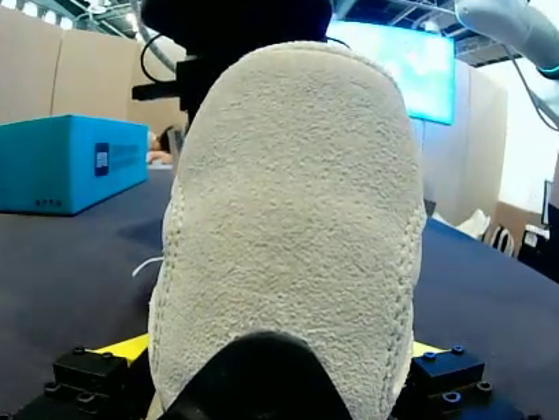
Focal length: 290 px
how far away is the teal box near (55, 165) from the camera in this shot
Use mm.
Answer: About 308 millimetres from the camera.
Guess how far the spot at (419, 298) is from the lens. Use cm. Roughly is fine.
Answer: 21 centimetres.
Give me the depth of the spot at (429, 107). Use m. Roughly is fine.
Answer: It's roughly 1.68 metres from the lens.
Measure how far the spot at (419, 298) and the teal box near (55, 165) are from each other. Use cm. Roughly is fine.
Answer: I'd say 45 centimetres.
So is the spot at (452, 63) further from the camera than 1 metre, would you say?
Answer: Yes.
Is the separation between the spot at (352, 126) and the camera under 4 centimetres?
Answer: No.
